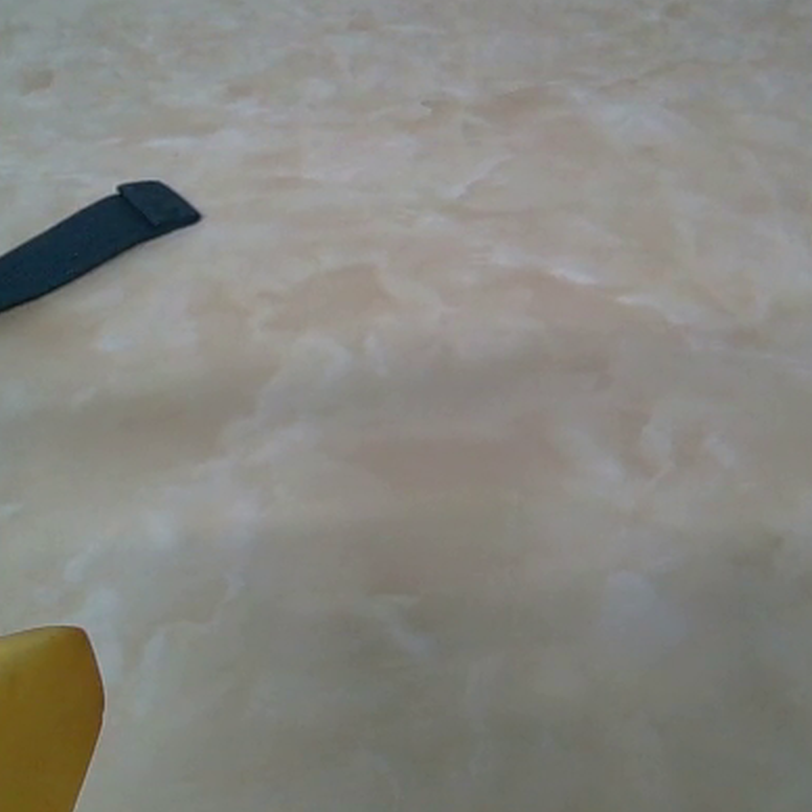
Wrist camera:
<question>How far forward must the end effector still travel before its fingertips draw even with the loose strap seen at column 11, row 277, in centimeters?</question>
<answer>I'd say 15.9 centimeters.</answer>
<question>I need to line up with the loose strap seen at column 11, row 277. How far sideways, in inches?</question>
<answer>For the loose strap seen at column 11, row 277: 5.7 inches to the left.</answer>
